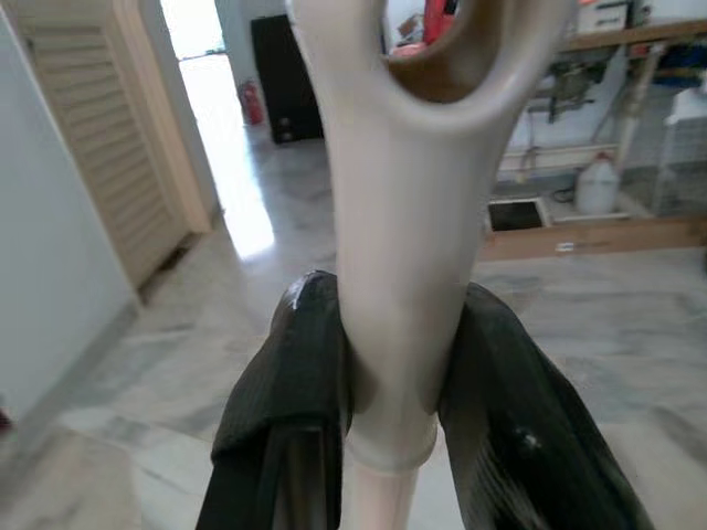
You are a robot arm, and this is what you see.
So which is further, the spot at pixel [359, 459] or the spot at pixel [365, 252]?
the spot at pixel [359, 459]
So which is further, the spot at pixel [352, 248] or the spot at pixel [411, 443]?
the spot at pixel [411, 443]
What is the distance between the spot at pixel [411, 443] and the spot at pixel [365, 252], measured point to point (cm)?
roughly 5.1 cm
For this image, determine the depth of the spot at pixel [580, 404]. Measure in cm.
roughly 6.6 cm
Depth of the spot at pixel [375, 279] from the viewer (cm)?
roughly 6.6 cm
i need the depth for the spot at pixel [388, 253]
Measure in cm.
roughly 6.3 cm
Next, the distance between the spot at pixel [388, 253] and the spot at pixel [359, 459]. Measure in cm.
roughly 5.8 cm
